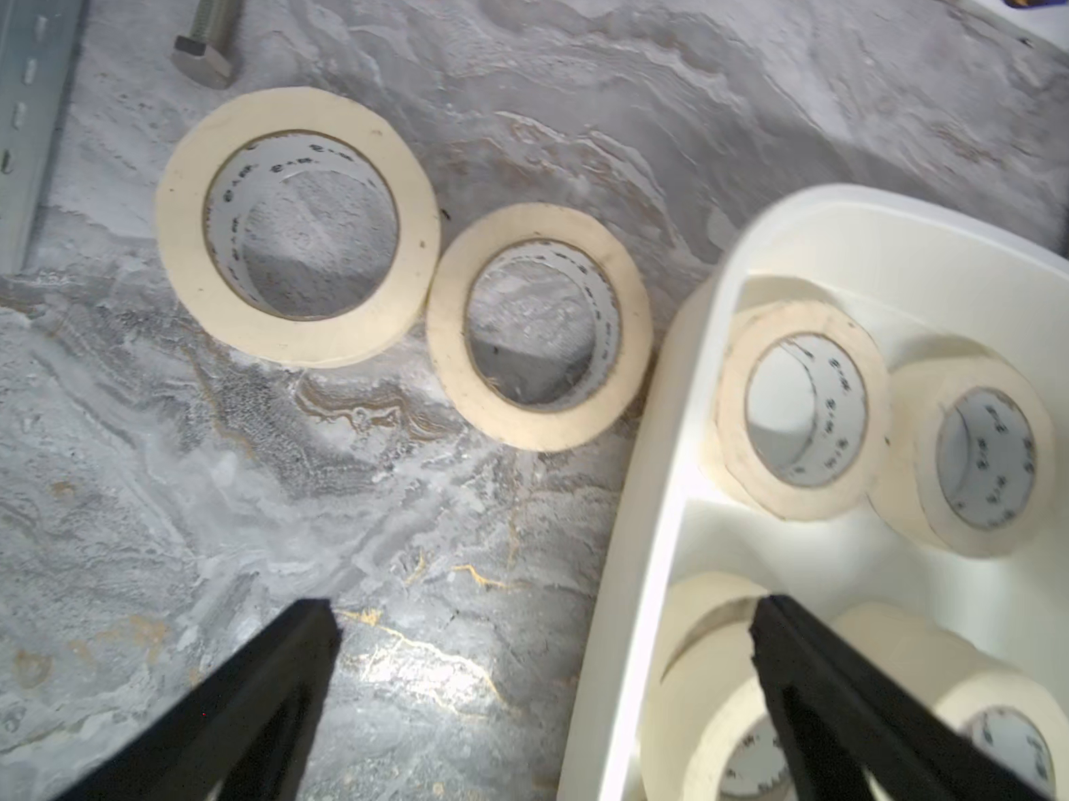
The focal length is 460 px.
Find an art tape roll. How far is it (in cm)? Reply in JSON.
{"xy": [279, 133], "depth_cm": 20.3}
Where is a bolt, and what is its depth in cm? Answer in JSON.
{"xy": [202, 62], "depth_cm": 21.1}
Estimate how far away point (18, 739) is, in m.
0.200
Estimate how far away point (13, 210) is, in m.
0.207
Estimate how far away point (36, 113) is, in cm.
21.0
